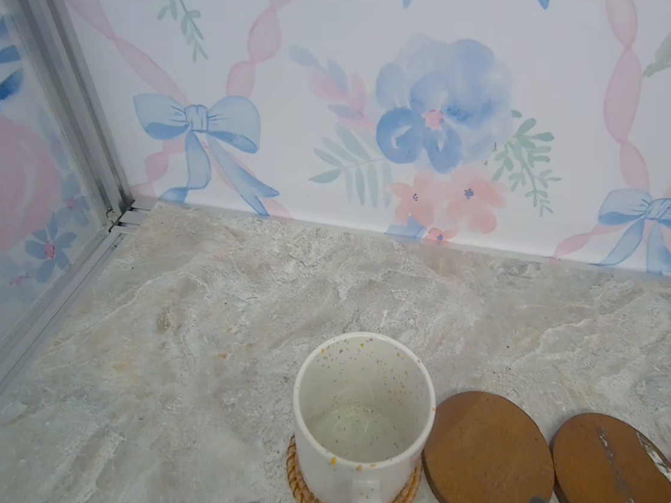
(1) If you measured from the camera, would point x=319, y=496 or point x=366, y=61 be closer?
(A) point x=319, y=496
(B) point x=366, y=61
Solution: A
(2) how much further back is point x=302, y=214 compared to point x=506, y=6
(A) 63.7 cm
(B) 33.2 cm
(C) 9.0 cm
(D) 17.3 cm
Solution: D
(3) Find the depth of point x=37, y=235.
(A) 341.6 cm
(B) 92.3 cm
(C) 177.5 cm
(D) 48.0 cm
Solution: D
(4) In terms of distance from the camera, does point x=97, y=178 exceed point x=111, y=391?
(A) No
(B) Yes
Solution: B
